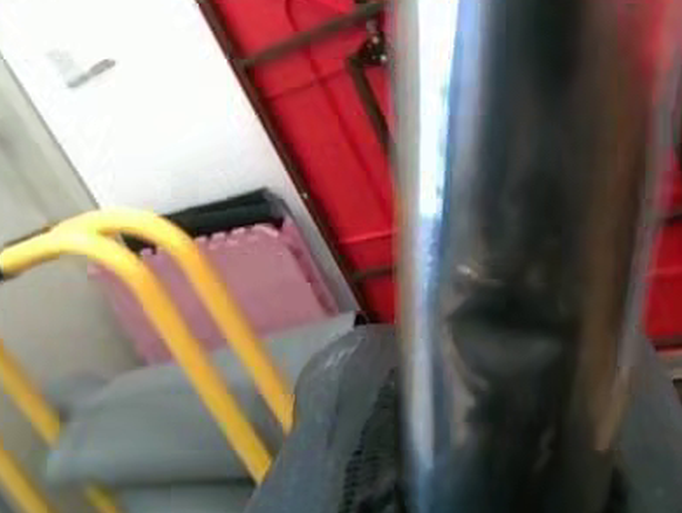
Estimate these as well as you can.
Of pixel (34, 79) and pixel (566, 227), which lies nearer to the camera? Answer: pixel (566, 227)
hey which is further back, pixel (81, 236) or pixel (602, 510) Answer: pixel (81, 236)
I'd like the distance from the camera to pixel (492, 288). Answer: 0.063 meters
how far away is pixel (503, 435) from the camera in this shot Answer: 0.067 meters
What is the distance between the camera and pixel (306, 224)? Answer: 1.343 meters
